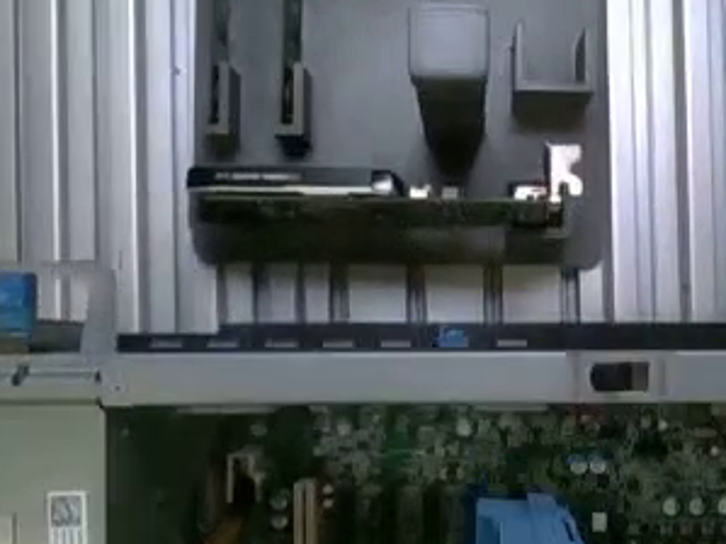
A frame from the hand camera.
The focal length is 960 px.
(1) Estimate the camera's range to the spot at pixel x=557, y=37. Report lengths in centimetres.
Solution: 48.3 centimetres.
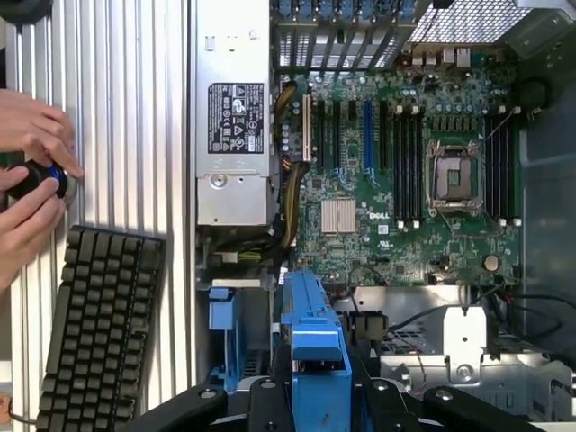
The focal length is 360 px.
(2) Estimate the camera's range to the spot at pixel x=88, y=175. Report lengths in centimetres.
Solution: 48.6 centimetres.
